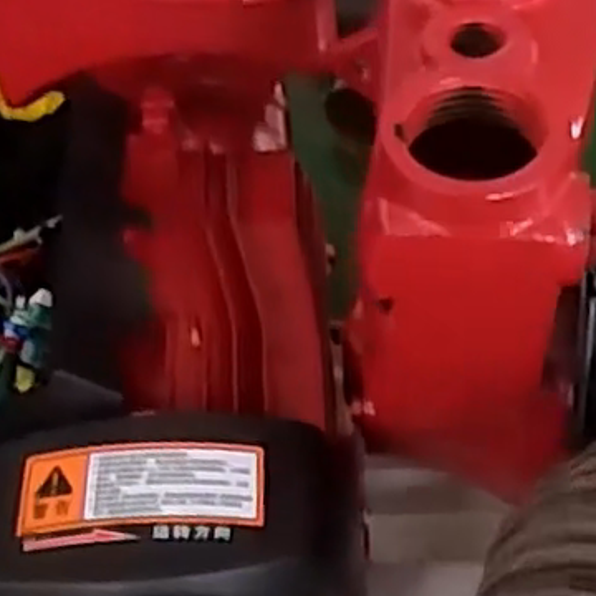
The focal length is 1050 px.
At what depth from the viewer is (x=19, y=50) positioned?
35.7 centimetres

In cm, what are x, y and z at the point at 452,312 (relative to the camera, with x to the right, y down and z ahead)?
(3.7, 0.4, 24.9)

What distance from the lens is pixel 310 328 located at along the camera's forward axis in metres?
0.340

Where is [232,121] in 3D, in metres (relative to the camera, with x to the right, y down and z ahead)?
(-0.023, -0.062, 0.387)

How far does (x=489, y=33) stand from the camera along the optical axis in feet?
0.868

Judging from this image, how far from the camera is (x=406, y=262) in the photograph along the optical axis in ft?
0.791

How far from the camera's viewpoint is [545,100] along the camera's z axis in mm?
237

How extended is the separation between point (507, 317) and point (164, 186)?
0.146m

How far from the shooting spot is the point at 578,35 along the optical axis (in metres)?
0.268

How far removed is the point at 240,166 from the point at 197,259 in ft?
0.151

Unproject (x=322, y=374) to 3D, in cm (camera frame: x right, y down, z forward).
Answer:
(0.8, 2.5, 33.4)

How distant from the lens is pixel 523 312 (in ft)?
0.822

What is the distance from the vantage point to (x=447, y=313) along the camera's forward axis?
25.0cm

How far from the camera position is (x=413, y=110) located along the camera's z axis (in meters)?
0.240

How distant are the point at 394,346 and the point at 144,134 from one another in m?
0.141
